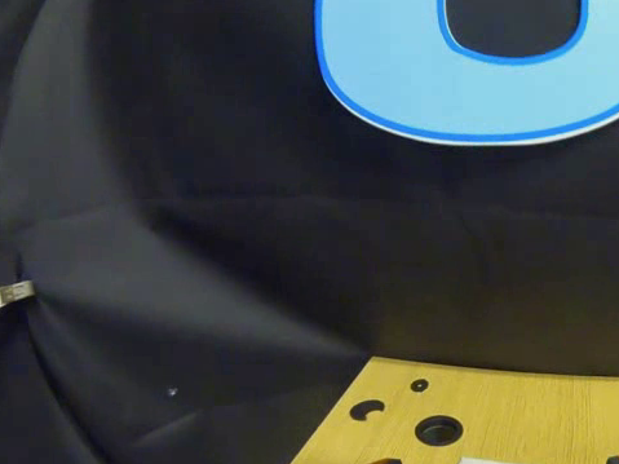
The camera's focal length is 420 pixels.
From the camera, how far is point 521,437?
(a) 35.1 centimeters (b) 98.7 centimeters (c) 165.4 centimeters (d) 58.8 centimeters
a

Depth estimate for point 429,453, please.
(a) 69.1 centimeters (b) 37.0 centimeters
b

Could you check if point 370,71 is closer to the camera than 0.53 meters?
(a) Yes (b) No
a

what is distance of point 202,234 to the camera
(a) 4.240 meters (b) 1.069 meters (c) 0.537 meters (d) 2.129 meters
c

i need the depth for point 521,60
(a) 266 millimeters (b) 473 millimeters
a

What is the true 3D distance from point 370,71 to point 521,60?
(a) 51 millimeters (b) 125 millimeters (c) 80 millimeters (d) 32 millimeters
b

